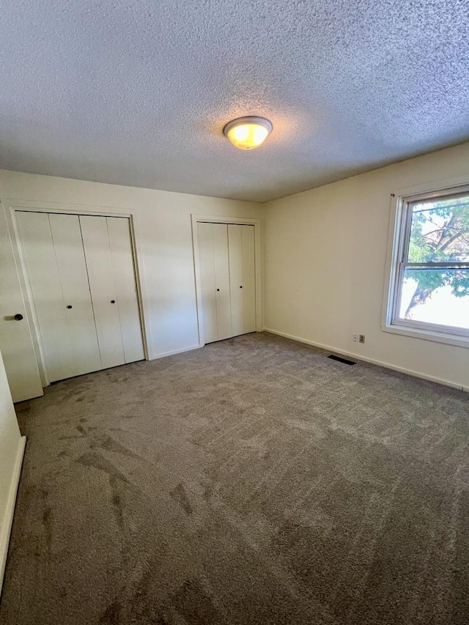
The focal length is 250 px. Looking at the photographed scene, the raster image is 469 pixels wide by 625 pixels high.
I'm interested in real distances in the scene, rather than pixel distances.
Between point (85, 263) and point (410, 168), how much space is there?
383 centimetres

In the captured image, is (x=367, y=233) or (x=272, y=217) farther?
(x=272, y=217)

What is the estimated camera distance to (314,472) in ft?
5.32

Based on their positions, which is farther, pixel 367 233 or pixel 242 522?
pixel 367 233

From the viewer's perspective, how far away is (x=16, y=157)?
2225 mm

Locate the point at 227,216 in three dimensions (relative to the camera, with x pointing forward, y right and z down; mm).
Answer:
(4074, -115, -1580)

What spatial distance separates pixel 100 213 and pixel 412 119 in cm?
322

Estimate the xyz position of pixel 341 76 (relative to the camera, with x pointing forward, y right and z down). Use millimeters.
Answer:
(1362, 591, -1299)

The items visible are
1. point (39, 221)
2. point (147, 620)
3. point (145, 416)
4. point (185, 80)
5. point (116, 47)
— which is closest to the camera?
point (147, 620)

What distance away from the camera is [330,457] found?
1.74 metres

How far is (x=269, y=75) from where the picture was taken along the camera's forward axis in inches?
52.9

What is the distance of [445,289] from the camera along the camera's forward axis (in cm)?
261

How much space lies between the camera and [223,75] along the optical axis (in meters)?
1.33

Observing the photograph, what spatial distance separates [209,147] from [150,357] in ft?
9.05

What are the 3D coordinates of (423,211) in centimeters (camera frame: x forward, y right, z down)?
(268, 205, -109)

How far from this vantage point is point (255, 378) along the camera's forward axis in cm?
292

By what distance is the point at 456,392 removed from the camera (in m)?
2.46

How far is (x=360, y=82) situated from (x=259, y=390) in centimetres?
252

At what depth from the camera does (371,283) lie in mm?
3107

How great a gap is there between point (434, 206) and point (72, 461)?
13.2 feet

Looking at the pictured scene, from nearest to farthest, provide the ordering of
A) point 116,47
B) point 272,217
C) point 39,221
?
point 116,47
point 39,221
point 272,217

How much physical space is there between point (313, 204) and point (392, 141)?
4.81ft

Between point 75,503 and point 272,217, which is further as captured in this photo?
point 272,217
